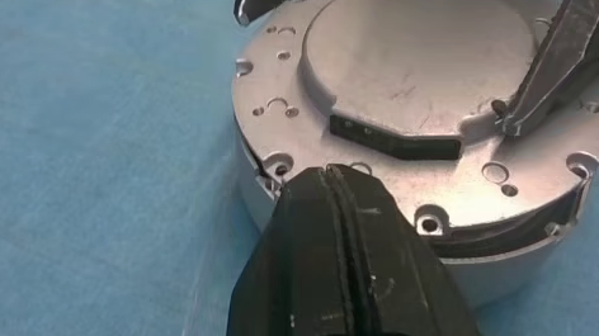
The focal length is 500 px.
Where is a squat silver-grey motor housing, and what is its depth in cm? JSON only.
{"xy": [377, 72], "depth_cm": 12.0}
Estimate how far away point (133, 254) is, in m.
0.142
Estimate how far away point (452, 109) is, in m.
0.111
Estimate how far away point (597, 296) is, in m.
0.136
